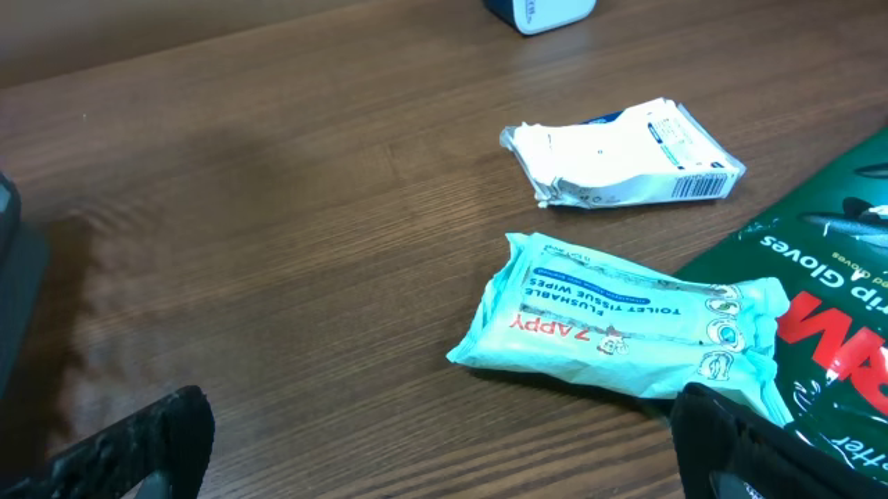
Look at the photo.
Q1. For a loop over y counting down from height-1 in top-left-origin pixel coordinates, which is reached first, the light blue wipes packet located at x=587, y=319 or the white printed packet located at x=640, y=157?
A1. the light blue wipes packet

Q2. If a torch held at the camera lights two identical objects, which ends up lit more weakly, the light blue wipes packet located at x=587, y=319 or the white printed packet located at x=640, y=157?
A2. the white printed packet

Q3. Is it false that the light blue wipes packet located at x=587, y=319 sits left of the photo's centre?
A3. yes

